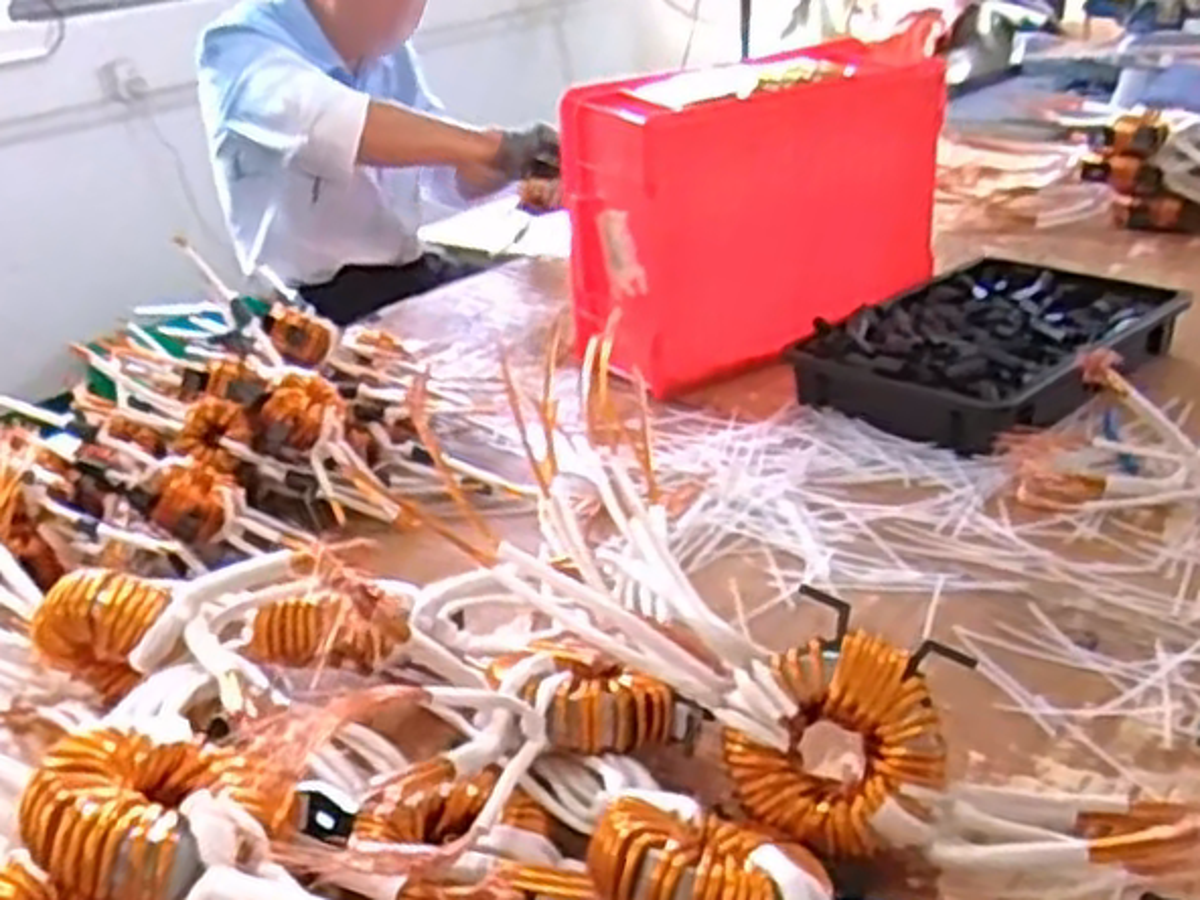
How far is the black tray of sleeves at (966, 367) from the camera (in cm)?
123.9
